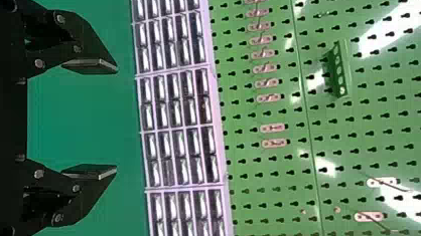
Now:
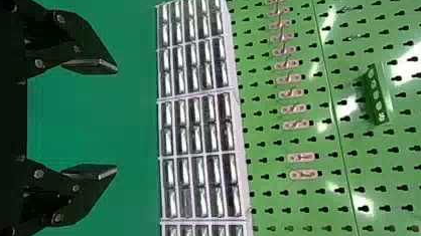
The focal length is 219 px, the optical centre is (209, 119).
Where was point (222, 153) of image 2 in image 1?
[200, 126]
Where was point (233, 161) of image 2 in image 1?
[211, 133]
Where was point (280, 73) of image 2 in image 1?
[255, 49]
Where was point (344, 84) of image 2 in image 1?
[313, 60]
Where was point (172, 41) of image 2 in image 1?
[148, 15]
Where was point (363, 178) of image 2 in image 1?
[324, 144]
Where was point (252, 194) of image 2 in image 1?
[228, 162]
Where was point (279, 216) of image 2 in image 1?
[252, 180]
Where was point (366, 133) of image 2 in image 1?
[329, 104]
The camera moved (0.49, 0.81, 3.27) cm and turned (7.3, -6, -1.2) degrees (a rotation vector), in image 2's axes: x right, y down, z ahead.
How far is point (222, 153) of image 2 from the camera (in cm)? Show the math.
Same point in image 1: (200, 126)
Lens distortion: small
Corrected for the turn = (200, 126) rotated by (-7.3, 6, 1.2) degrees = (223, 154)
Disparity in x = 223 - 222 = 1 px, too small to triangulate
Depth by eye: about 55.7 cm
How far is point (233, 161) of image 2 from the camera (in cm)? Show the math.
Same point in image 1: (211, 133)
Lens distortion: small
Corrected for the turn = (211, 133) rotated by (-7.3, 6, 1.2) degrees = (234, 162)
Disparity in x = 234 - 233 = 1 px, too small to triangulate
Depth by eye: about 54.6 cm
